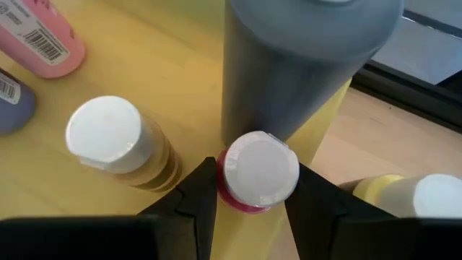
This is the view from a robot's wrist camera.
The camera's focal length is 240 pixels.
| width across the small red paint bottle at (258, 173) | 27 mm |
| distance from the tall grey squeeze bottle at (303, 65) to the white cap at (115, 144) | 67 mm |
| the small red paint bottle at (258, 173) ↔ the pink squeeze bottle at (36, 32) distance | 178 mm |
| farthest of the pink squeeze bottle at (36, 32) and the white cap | the pink squeeze bottle |
